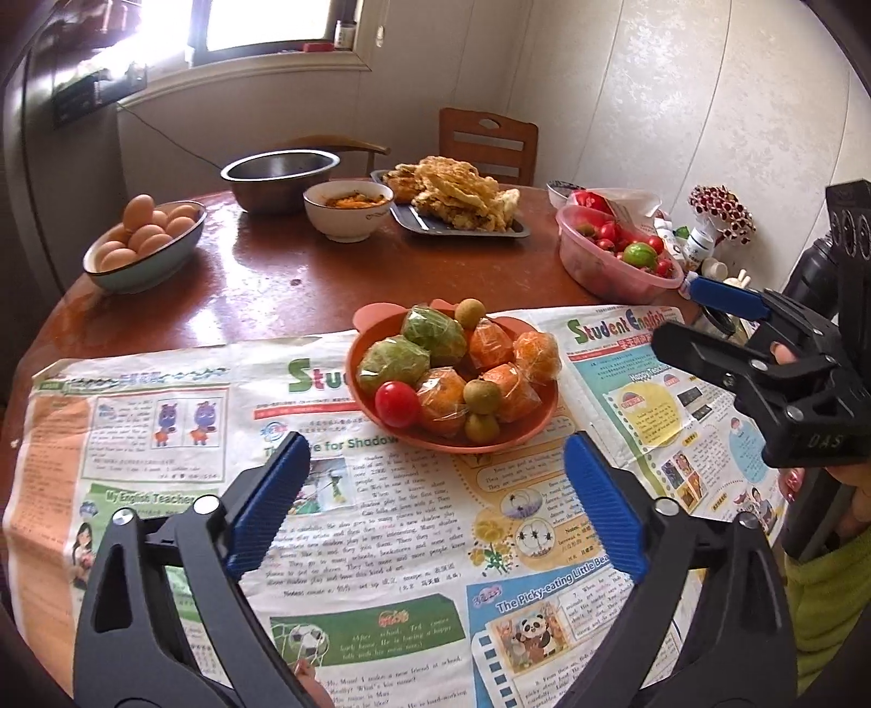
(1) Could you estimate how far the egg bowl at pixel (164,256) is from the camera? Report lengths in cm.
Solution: 26.6 cm
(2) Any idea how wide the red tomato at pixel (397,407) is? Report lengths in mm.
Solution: 27 mm
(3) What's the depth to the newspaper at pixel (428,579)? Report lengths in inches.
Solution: 6.3 in
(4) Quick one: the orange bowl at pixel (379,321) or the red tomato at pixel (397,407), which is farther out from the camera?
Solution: the orange bowl
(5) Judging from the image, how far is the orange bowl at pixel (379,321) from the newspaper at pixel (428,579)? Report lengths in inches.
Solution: 7.5 in
